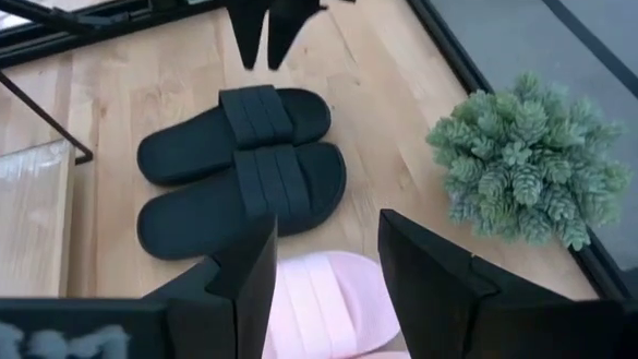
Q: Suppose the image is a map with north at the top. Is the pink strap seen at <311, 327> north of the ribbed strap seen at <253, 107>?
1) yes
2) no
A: 2) no
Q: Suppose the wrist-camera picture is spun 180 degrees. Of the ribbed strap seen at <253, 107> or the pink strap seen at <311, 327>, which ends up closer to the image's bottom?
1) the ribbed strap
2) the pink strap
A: 1) the ribbed strap
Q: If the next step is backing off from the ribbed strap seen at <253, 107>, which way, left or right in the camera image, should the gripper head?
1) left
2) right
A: 2) right
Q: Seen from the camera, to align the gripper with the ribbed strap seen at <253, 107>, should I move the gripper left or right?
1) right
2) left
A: 2) left
